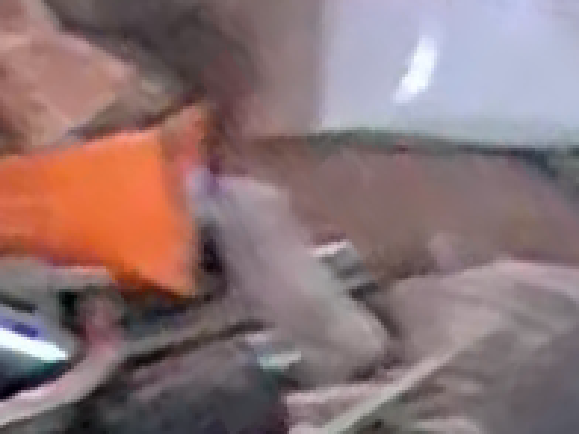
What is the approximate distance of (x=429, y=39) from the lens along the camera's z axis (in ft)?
2.491

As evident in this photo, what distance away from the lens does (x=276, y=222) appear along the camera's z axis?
711 mm

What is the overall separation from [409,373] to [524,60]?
0.188m

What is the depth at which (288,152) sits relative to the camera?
2.409 feet

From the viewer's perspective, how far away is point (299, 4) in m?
0.739

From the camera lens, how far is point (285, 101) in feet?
2.461

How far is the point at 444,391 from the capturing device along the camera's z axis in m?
0.627

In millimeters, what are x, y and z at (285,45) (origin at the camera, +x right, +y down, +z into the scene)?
(-2, -70, 746)

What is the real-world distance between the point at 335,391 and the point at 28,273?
0.374 feet

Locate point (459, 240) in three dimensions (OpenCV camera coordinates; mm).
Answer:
(66, 9, 705)

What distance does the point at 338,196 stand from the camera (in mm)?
720

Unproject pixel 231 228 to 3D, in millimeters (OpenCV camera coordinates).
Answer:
(-22, 5, 707)

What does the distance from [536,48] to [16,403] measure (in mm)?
285

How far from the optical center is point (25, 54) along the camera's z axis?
2.242ft

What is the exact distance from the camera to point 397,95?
2.506ft
